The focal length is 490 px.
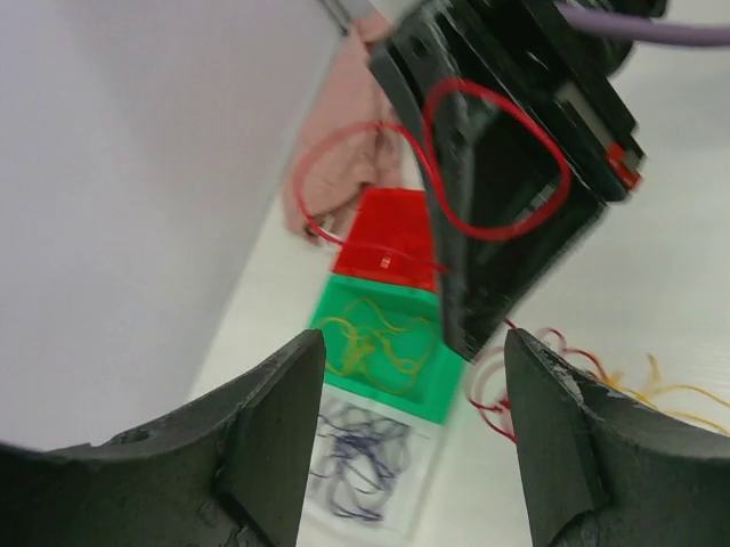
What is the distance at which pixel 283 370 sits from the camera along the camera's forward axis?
4.28 inches

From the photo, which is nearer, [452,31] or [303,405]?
[303,405]

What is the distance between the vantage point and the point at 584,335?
0.47 metres

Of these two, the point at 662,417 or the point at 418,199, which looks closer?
the point at 662,417

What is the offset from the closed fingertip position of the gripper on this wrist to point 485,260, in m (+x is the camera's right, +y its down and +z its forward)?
(0.030, -0.024, 0.032)

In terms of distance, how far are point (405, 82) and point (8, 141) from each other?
1.970 feet

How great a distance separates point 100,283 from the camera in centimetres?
68.8

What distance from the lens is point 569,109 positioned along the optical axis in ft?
0.52

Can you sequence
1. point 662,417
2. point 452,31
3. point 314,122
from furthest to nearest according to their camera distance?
point 314,122 > point 452,31 > point 662,417

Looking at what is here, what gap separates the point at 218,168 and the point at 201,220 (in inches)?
3.53

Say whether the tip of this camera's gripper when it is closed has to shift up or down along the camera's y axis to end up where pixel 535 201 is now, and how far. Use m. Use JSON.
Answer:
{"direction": "up", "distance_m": 0.047}

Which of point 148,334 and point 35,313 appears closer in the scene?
point 35,313

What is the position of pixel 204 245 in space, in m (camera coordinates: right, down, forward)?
(-0.247, -0.043, 0.799)

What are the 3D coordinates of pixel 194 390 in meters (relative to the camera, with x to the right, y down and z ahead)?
(-0.253, 0.175, 0.768)

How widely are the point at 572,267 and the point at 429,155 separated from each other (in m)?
0.38

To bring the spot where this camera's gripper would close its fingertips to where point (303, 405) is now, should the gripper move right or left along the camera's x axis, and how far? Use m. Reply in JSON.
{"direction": "left", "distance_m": 0.030}

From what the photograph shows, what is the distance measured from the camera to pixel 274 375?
0.351 feet

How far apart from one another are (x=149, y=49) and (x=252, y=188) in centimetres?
24.7

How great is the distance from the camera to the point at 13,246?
2.011 feet

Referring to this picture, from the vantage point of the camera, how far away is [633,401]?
0.281 feet

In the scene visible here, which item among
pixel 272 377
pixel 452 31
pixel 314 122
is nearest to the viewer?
pixel 272 377

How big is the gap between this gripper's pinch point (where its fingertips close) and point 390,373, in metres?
0.44

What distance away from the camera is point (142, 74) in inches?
28.01

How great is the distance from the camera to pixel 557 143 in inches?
6.60

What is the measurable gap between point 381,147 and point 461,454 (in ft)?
1.40

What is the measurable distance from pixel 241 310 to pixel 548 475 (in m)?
0.72

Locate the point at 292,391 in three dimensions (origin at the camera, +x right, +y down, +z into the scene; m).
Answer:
(-0.016, 0.026, 0.112)
